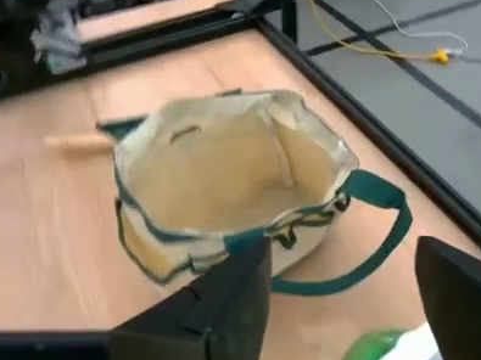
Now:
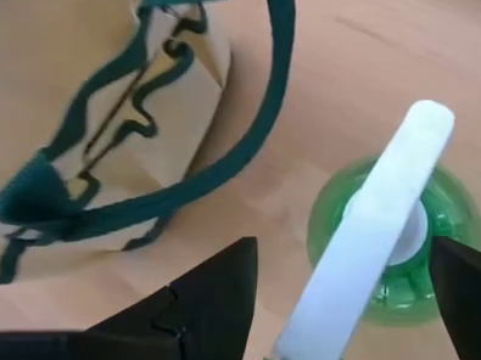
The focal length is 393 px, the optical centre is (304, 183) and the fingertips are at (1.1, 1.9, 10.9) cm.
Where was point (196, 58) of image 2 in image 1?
[329, 223]
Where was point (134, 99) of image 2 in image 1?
[296, 225]
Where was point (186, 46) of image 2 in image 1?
[333, 214]
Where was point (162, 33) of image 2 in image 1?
[329, 203]
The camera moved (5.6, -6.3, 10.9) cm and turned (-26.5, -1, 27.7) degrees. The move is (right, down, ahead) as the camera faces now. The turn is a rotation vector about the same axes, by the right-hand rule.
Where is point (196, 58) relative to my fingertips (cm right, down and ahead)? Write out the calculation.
Same point in image 1: (329, 223)
Lens distortion: small
With the camera's turn undone = (329, 223) rotated by (26.5, 1, -27.7) degrees = (309, 22)
Shift in x = 309 − 196 = 113 px
Pixels from centre = 309 − 304 = 5 px
Depth = (focal length × move right − pixels from centre × move ahead) ÷ shift = (393 × 5.6 − 5 × 10.9) ÷ 113 = (2200.8 − 54.5) ÷ 113 = 2146.3 ÷ 113 = 19.0 cm
Right of the camera = (x − centre x) × depth ÷ focal length = (196 − 304) × 19.0 ÷ 393 = -5.2 cm
Down from the camera = (y − centre y) × depth ÷ focal length = (58 − 183) × 19.0 ÷ 393 = -6.0 cm
Offset = (right, down, depth) − fingertips = (-5.2, -6.0, 19.0) − (1.1, 1.9, 10.9) = (-6.3, -7.9, 8.1) cm
Between the fingers? no
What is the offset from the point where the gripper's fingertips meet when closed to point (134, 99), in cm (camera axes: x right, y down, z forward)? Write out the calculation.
Same point in image 1: (296, 225)
Lens distortion: small
With the camera's turn undone = (296, 225) rotated by (26.5, 1, -27.7) degrees = (279, 42)
Shift in x = 279 − 134 = 145 px
Pixels from centre = 279 − 304 = -25 px
Depth = (focal length × move right − pixels from centre × move ahead) ÷ shift = (393 × 5.6 − (-25) × 10.9) ÷ 145 = (2200.8 − (-272.5)) ÷ 145 = 2473.3 ÷ 145 = 17.1 cm
Right of the camera = (x − centre x) × depth ÷ focal length = (134 − 304) × 17.1 ÷ 393 = -7.4 cm
Down from the camera = (y − centre y) × depth ÷ focal length = (99 − 183) × 17.1 ÷ 393 = -3.7 cm
Offset = (right, down, depth) − fingertips = (-7.4, -3.7, 17.1) − (1.1, 1.9, 10.9) = (-8.5, -5.6, 6.2) cm
Between the fingers? no
